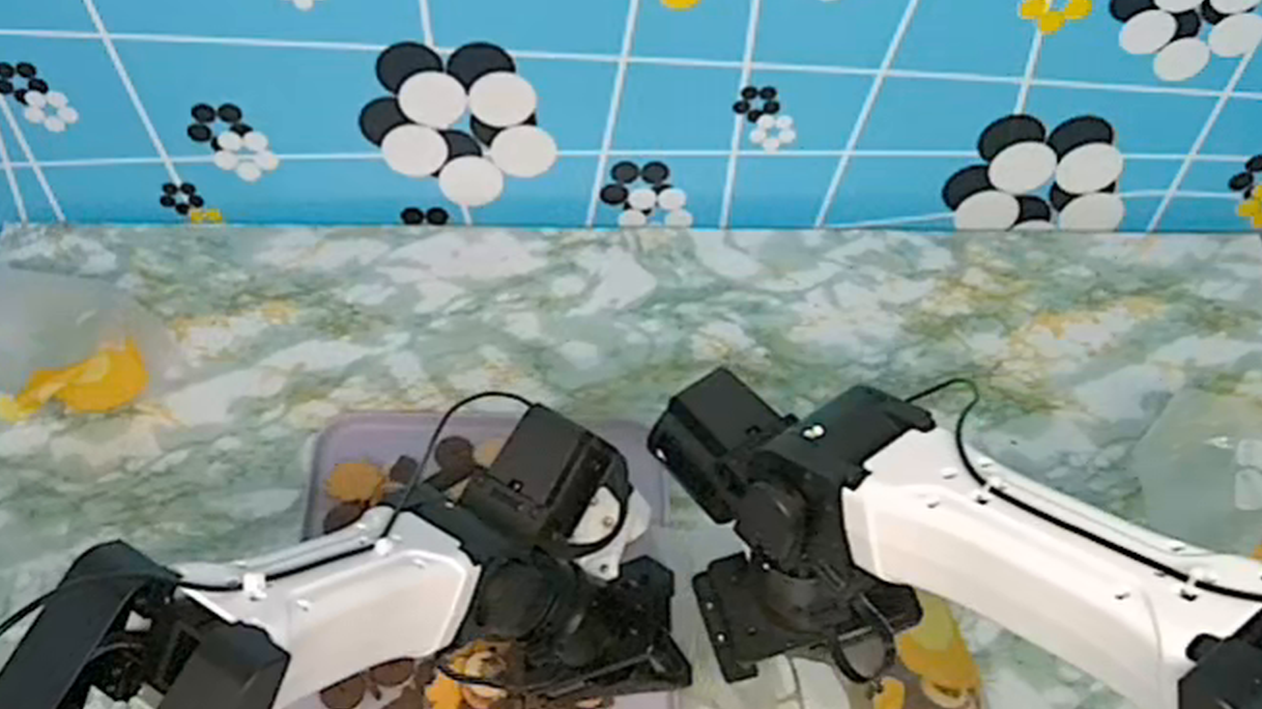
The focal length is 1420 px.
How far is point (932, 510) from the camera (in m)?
0.615
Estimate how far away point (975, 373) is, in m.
1.142
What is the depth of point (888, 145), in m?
1.194
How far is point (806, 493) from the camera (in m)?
0.664
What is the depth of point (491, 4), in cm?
108.8
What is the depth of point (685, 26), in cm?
110.5
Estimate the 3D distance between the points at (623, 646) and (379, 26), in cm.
53.7
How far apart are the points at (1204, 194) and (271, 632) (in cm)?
98.9
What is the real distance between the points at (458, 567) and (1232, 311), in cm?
80.7
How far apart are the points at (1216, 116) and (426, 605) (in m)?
0.858
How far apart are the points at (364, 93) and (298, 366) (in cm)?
23.0
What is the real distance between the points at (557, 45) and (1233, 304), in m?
0.606
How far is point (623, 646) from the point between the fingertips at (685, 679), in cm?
10.5
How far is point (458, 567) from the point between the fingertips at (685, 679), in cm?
29.1
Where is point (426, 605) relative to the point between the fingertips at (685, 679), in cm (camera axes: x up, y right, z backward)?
8.9, -14.9, 25.0
